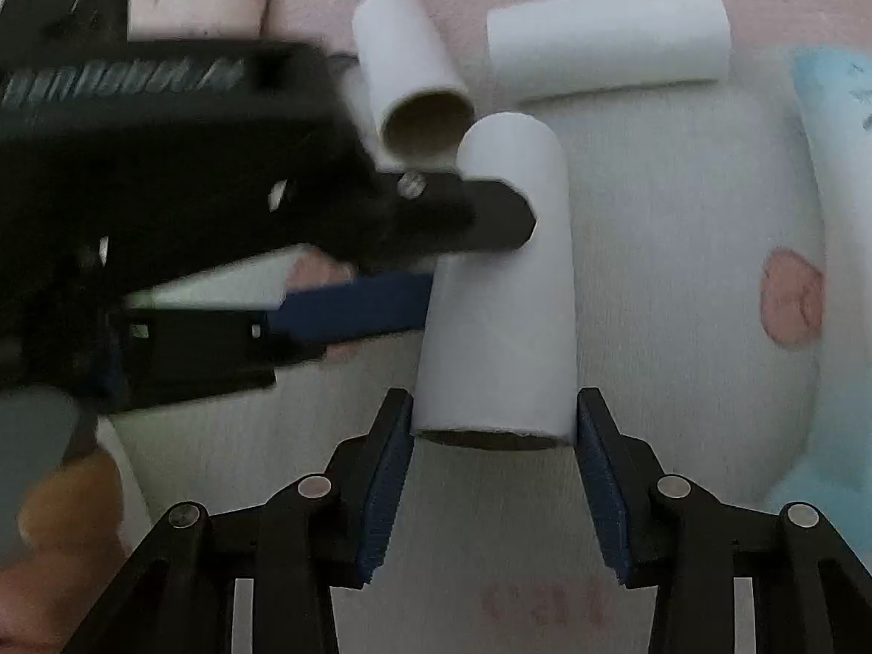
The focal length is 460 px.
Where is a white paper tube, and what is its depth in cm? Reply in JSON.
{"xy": [496, 374], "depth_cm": 10.1}
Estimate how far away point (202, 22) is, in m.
0.240
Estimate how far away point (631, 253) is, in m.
0.155
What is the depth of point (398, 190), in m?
0.082
